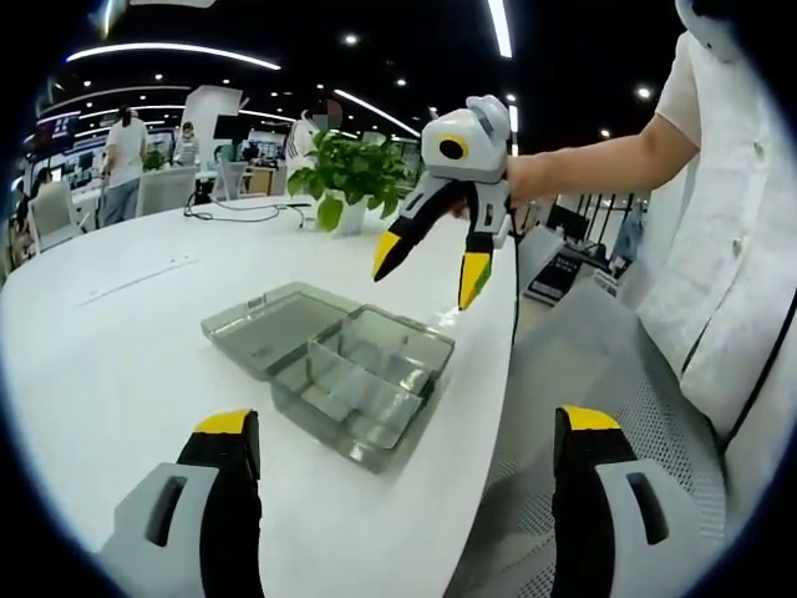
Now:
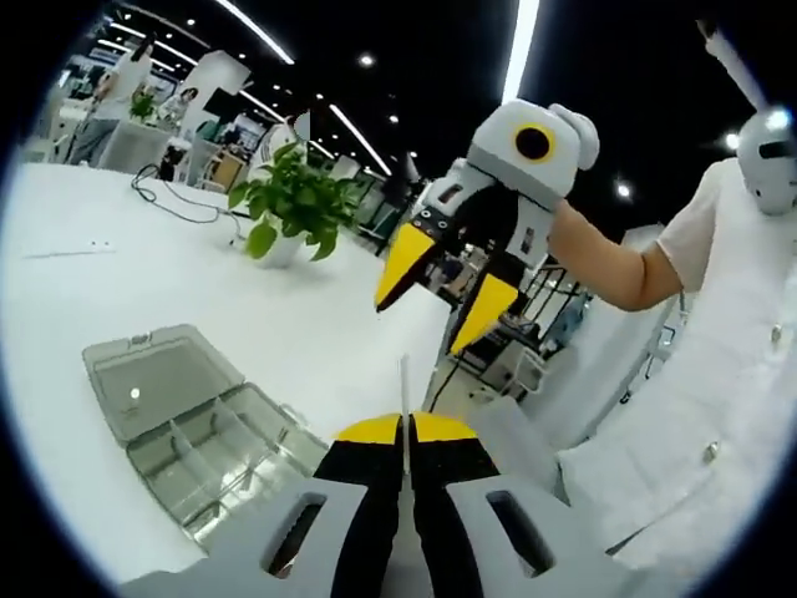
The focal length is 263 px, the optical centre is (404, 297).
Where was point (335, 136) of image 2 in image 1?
[351, 116]
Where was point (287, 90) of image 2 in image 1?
[285, 93]
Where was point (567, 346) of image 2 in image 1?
[634, 261]
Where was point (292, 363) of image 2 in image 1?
[392, 297]
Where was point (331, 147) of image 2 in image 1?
[351, 128]
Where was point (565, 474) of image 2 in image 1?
[643, 319]
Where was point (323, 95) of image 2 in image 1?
[323, 84]
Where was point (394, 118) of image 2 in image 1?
[401, 82]
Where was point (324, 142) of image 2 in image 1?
[343, 126]
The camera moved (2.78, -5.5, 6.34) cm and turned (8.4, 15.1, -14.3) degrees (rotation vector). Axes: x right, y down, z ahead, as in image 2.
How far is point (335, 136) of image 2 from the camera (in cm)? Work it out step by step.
Match in image 1: (351, 116)
Lens distortion: too large to triangulate
Estimated depth ≈ 476.4 cm
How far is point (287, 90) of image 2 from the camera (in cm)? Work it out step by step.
Match in image 1: (285, 93)
Lens distortion: too large to triangulate
Estimated depth ≈ 365.4 cm
